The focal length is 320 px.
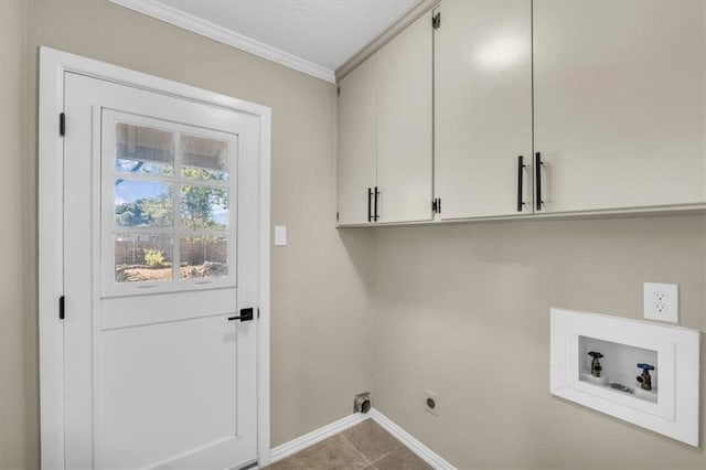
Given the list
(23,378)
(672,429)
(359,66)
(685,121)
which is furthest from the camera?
(359,66)

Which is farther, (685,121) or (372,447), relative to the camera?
(372,447)

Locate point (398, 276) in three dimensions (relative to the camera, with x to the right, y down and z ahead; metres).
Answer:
(0.31, 0.28, 2.15)

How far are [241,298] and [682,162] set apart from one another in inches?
74.1

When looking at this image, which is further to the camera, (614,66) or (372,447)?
(372,447)

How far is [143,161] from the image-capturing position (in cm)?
155

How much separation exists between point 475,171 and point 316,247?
1.16 meters

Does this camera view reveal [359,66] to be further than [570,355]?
Yes

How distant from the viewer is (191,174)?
1675 mm

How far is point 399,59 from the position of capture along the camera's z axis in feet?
5.55

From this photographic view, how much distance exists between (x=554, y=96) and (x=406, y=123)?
2.34 feet

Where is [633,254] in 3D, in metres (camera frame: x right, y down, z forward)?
(1.02, 0.07, 1.15)

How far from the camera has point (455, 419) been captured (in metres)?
1.77

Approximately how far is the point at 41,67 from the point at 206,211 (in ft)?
2.78

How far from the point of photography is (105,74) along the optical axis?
1434mm

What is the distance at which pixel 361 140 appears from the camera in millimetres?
1975

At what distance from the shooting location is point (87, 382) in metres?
1.42

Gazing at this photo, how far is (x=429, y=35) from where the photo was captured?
1.52 m

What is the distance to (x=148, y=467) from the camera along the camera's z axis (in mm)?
1562

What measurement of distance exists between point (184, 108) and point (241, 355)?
139 cm

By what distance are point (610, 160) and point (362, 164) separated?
1261 mm

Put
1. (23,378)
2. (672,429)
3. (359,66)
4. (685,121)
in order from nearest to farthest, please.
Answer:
(685,121), (672,429), (23,378), (359,66)

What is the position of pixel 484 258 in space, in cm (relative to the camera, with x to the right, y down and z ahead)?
(68, 12, 164)
